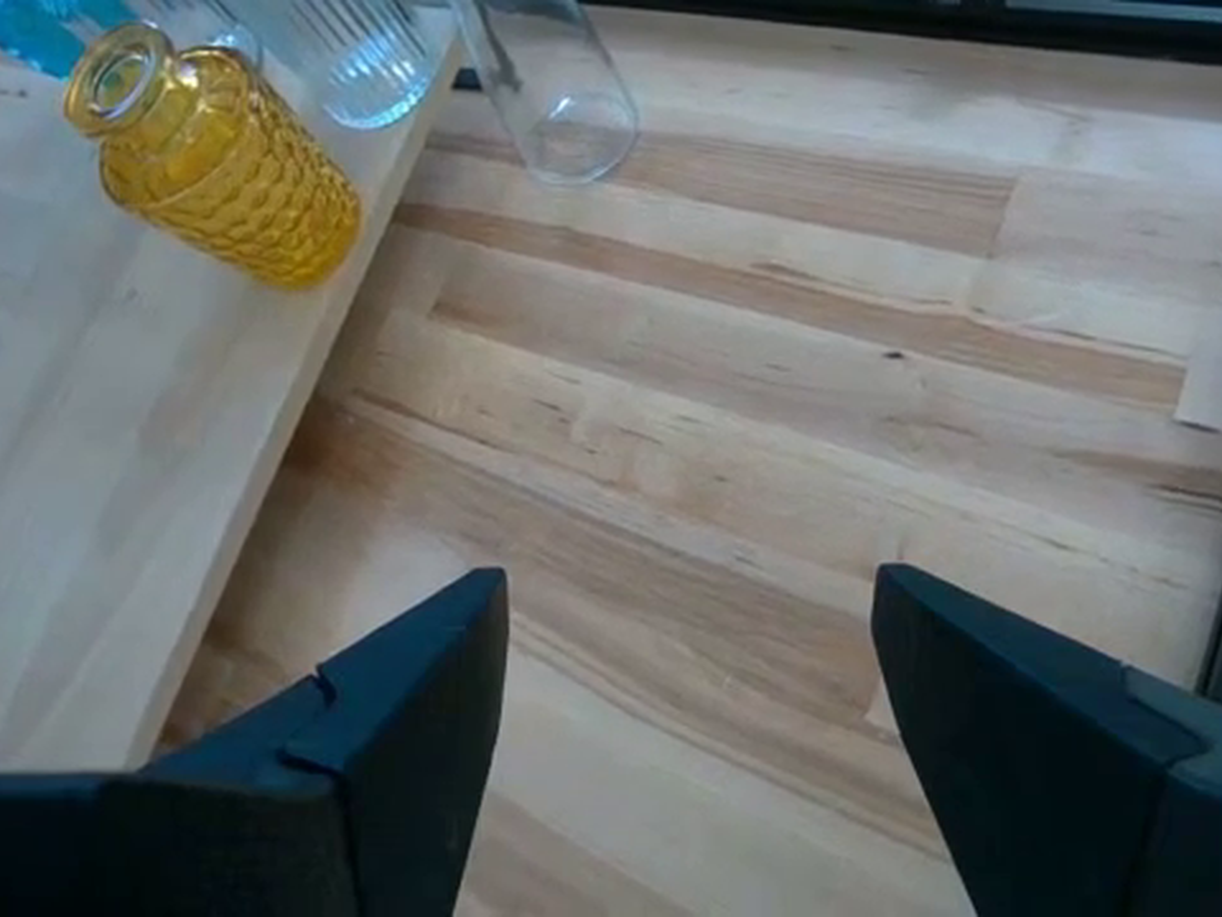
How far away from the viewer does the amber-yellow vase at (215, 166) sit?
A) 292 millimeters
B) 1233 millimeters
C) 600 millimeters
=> A
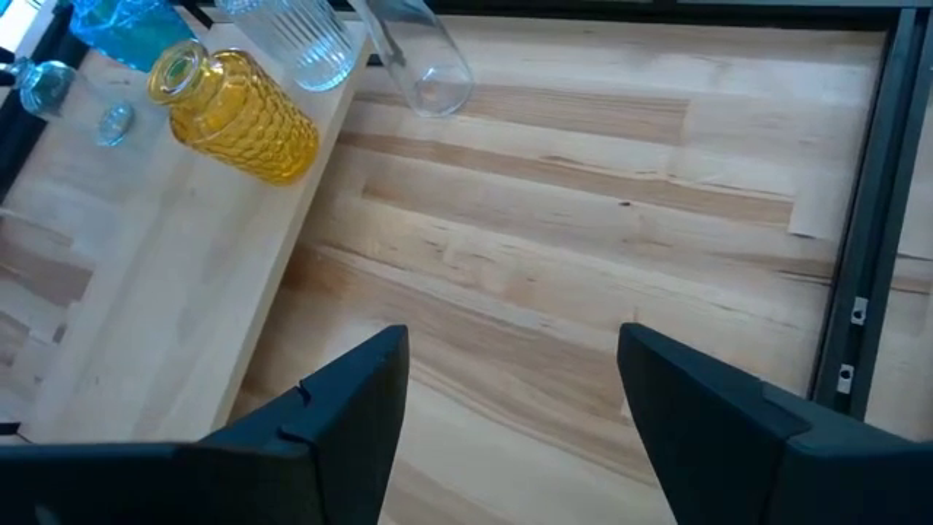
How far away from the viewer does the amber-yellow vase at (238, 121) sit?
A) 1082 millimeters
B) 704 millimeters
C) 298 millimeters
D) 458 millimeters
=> C
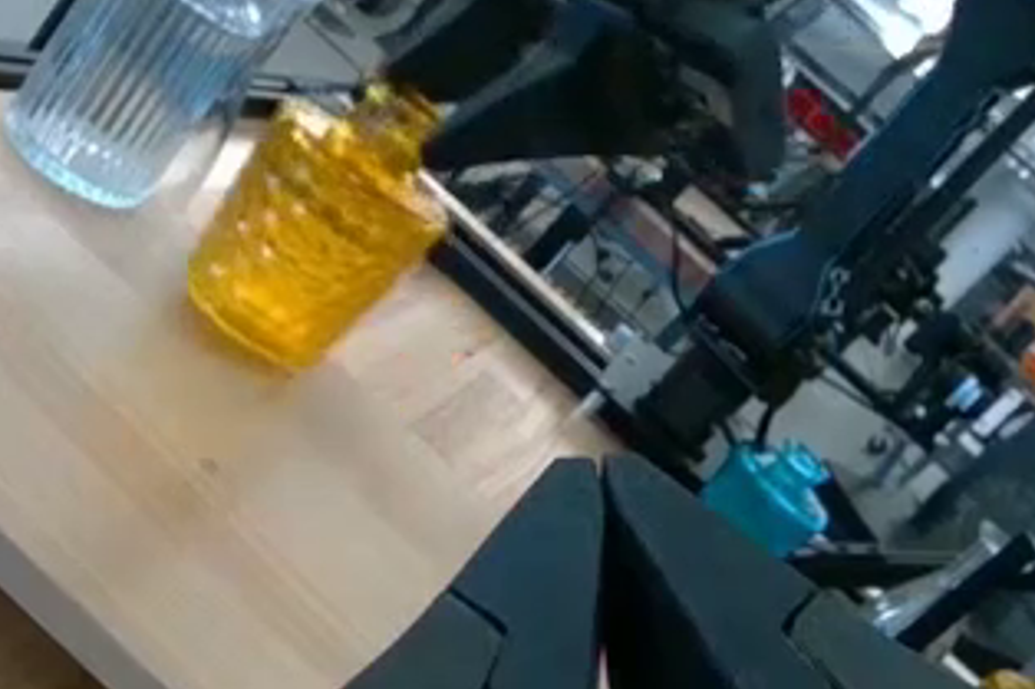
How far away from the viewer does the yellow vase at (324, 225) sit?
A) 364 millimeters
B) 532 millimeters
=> A
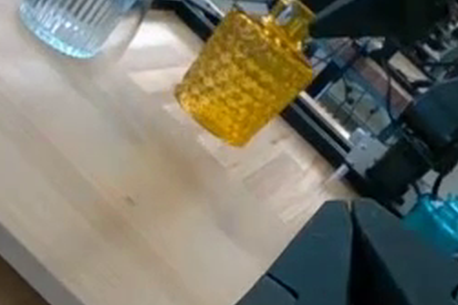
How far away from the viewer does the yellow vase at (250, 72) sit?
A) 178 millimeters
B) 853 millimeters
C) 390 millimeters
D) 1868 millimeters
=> C
